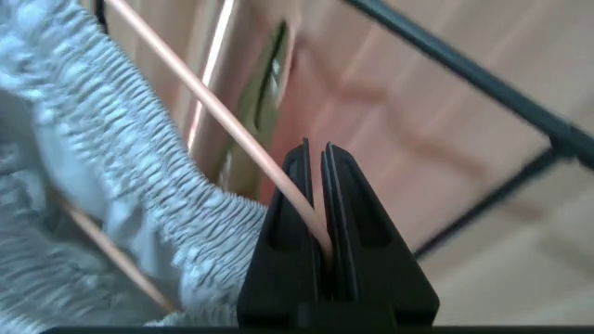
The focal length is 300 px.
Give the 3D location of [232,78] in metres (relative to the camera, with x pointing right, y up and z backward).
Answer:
(-0.145, 0.213, -0.716)

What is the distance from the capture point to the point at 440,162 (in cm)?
63.3

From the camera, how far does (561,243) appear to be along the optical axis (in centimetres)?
61.5

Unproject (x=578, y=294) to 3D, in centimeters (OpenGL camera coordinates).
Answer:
(63.0, -27.8, -66.4)

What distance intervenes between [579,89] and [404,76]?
260mm

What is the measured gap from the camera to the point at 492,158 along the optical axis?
58.0 centimetres

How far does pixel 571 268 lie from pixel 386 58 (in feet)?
1.948

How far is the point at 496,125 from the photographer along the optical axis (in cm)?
54.7

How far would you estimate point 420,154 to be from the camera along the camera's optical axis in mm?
643

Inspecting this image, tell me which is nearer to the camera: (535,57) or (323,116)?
(535,57)

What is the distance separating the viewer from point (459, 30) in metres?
0.485

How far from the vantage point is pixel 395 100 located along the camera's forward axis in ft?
1.970

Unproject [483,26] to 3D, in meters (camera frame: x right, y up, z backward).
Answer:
(0.297, 0.223, -0.470)

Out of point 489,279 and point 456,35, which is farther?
point 489,279

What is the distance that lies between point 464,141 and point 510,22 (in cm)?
21.5

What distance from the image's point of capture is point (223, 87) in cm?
74.2

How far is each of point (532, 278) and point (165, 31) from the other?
3.393 ft

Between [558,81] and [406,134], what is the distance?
251 mm

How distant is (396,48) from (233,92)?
15.26 inches

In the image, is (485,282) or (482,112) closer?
(482,112)

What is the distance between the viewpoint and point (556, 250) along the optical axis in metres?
0.628
